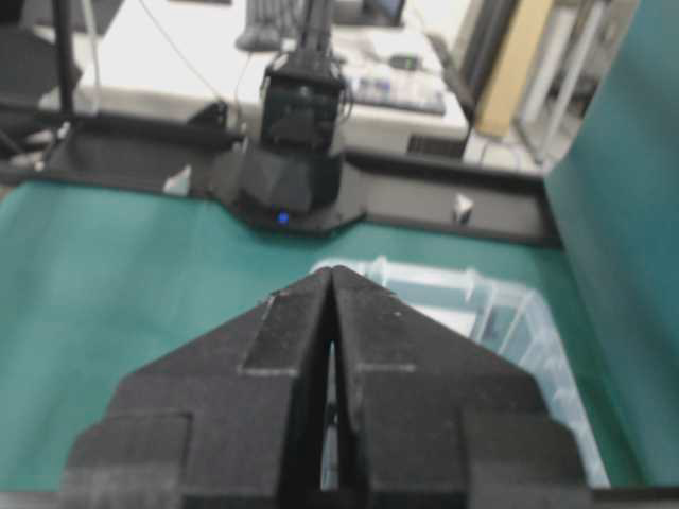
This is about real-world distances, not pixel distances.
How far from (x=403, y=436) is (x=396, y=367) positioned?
0.61 inches

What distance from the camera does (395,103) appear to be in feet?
3.785

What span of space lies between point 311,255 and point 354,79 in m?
0.525

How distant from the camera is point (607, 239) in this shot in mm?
740

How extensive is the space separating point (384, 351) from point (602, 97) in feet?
2.558

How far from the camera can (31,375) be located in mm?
598

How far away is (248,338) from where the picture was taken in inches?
4.15

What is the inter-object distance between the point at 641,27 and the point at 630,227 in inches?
8.18

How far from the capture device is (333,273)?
0.147 meters

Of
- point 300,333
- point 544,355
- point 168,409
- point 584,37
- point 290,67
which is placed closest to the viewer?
point 168,409

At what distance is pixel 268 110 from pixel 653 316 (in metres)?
0.439

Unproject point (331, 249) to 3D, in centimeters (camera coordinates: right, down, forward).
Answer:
(-0.4, -1.6, 80.0)

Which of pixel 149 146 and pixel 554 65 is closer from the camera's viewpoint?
pixel 149 146

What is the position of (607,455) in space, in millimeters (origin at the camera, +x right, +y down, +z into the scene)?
(246, 174, 624)

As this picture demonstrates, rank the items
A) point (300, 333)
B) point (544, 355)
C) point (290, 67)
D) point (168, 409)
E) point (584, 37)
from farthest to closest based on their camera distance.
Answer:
1. point (584, 37)
2. point (290, 67)
3. point (544, 355)
4. point (300, 333)
5. point (168, 409)

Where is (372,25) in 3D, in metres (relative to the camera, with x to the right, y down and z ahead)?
(0.078, -0.492, 1.427)

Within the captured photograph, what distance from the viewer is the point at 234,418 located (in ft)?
0.266

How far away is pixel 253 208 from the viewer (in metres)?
0.802

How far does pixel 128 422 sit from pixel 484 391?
0.043 meters

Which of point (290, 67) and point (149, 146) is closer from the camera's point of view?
point (290, 67)

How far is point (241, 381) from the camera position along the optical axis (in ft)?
0.296

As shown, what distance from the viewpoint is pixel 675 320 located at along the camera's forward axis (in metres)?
0.594
